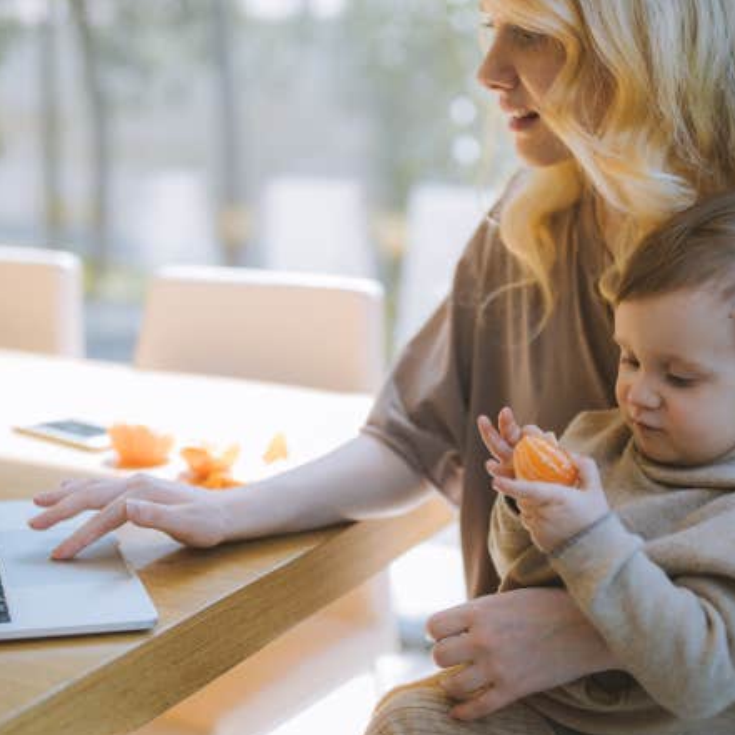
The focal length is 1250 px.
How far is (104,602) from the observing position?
3.48ft

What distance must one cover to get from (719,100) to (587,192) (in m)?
0.23

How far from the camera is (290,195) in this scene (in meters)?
3.53

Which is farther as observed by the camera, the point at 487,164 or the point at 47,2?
the point at 47,2

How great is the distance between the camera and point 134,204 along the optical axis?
12.2ft

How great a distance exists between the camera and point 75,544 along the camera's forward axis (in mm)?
1162

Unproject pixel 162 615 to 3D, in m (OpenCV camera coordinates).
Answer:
(-0.18, 0.21, 1.07)

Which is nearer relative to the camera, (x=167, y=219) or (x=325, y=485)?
(x=325, y=485)

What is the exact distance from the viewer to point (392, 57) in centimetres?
334

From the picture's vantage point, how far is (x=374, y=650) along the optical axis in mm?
1868

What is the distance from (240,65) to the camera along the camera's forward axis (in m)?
3.51

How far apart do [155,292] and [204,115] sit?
1340mm

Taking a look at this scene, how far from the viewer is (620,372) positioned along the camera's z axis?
121 centimetres

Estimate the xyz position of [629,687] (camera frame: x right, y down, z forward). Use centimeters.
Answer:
(23, 28, 112)

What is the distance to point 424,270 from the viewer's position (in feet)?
11.1

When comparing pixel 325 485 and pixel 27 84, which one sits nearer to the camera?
pixel 325 485

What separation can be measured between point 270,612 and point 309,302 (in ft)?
3.53

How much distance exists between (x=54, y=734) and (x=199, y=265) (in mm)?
2846

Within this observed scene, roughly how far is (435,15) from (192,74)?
2.47 ft

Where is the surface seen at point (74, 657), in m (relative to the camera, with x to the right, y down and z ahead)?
(-0.23, 0.23, 0.97)

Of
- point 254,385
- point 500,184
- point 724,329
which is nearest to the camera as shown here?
point 724,329

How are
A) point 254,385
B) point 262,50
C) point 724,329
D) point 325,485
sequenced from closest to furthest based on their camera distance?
point 724,329
point 325,485
point 254,385
point 262,50

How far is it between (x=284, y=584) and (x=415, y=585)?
218 cm
